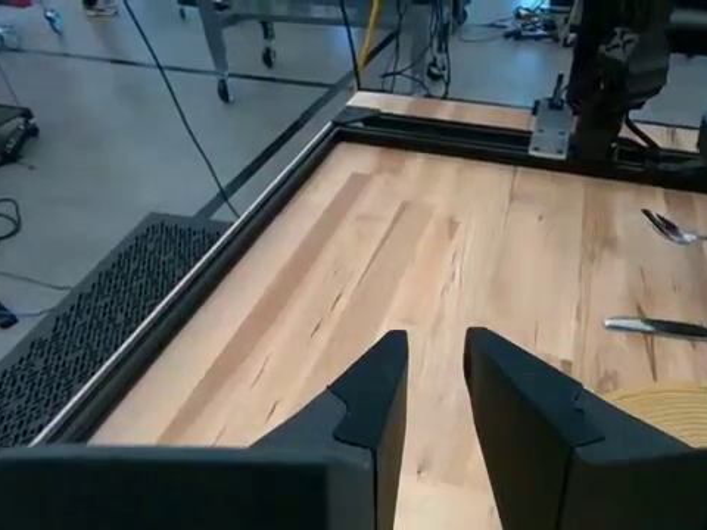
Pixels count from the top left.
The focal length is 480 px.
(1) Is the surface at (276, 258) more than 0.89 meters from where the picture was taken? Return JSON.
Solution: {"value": false}
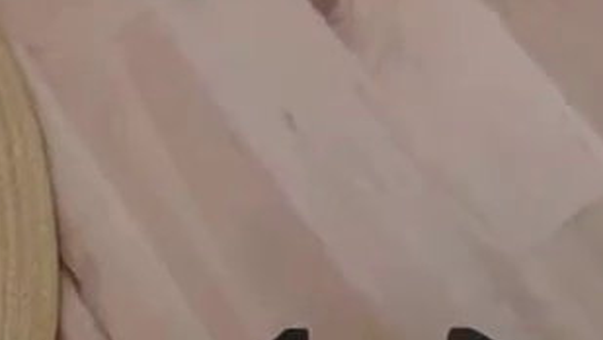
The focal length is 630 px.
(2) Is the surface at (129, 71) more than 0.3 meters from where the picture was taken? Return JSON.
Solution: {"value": false}
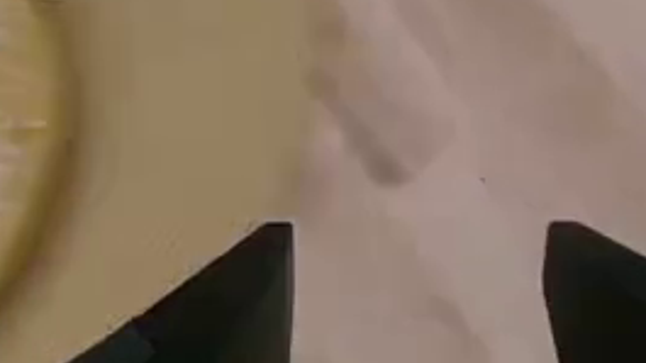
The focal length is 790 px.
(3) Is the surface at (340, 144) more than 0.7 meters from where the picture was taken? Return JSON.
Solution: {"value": false}
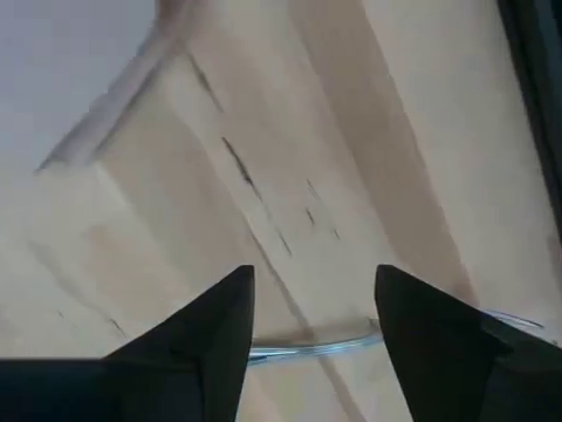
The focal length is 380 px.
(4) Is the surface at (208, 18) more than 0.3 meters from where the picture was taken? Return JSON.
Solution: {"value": false}
